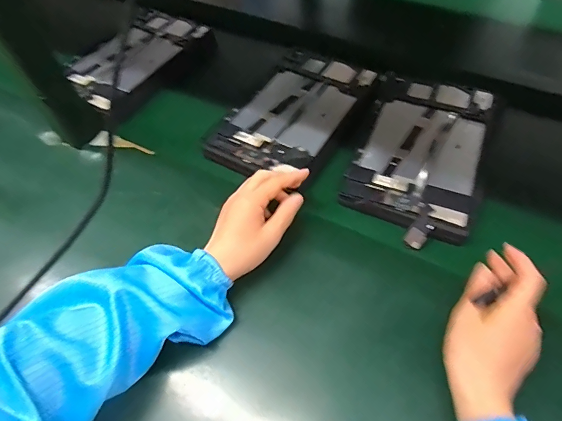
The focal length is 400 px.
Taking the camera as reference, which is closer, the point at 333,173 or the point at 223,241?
the point at 223,241

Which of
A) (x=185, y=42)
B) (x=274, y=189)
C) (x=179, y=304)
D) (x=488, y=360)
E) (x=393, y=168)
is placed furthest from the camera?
(x=185, y=42)

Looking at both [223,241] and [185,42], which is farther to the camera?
[185,42]

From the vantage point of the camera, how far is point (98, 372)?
333 millimetres

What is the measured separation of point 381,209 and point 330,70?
0.886 ft

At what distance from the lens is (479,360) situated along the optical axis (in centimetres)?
31.5

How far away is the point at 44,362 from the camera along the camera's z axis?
32.7 cm

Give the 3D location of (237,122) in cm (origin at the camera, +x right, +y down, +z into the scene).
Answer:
(-5.8, -11.9, 53.9)

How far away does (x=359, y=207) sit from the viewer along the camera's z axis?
459 millimetres

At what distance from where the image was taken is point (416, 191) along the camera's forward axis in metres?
0.446

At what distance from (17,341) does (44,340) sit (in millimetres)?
20

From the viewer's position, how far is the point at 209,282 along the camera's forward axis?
1.254 ft

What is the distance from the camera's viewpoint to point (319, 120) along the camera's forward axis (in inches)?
20.87

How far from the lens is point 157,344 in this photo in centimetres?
35.6

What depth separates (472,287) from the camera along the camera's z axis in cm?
35.4

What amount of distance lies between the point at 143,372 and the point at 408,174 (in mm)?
346

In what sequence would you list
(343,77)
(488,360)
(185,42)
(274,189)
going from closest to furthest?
(488,360), (274,189), (343,77), (185,42)

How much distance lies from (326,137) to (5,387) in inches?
16.02

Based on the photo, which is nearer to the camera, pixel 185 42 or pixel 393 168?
pixel 393 168

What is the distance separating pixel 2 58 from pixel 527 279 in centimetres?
110.5

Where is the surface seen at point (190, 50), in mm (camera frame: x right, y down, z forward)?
(-146, -260, 656)

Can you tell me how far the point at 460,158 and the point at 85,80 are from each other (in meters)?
0.548

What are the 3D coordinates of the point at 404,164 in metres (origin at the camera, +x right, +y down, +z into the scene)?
(0.149, -0.056, 0.469)
